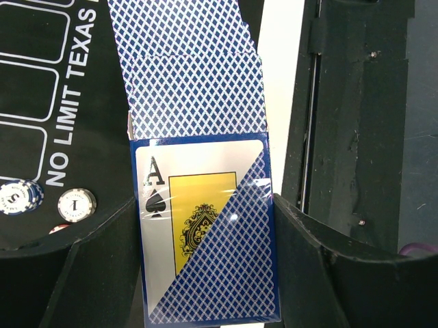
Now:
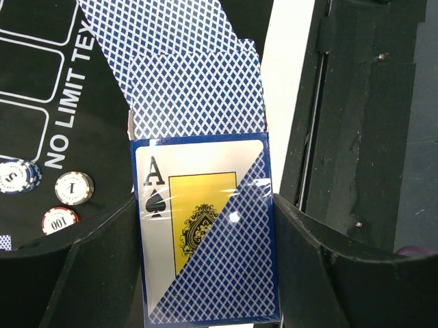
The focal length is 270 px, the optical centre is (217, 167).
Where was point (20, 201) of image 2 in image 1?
[23, 221]
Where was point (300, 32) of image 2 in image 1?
[291, 35]
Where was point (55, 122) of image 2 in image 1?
[54, 140]
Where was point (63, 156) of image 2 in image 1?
[64, 174]
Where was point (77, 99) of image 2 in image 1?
[74, 116]
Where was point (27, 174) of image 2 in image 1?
[29, 194]
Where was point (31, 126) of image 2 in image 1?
[30, 145]
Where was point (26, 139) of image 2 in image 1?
[26, 159]
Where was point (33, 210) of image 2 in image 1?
[37, 230]
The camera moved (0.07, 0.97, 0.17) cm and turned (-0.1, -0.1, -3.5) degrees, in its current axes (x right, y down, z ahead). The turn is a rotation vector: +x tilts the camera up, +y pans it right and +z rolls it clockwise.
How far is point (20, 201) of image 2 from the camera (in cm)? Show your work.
Same point in image 1: (23, 221)
Lens distortion: small
Corrected for the turn = (23, 221) rotated by (0.1, 0.1, 3.5) degrees = (21, 209)
Shift in y = 209 - 201 = 8 px, too small to triangulate
Depth by eye ≈ 33.0 cm
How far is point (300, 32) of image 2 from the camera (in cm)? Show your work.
Same point in image 1: (291, 35)
Lens distortion: small
Corrected for the turn = (291, 35) rotated by (0.1, 0.1, 3.5) degrees = (300, 39)
Shift in y = 39 - 32 = 7 px, too small to triangulate
Depth by eye ≈ 38.1 cm
